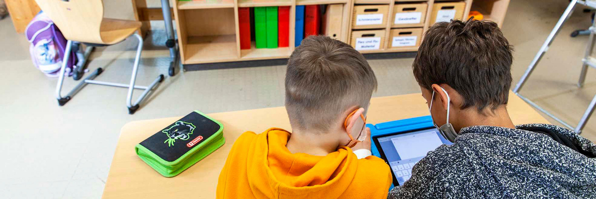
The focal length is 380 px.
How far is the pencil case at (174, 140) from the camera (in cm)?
115.5
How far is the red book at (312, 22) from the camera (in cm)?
280.1
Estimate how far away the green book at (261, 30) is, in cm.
277.7
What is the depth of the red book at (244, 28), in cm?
277.5
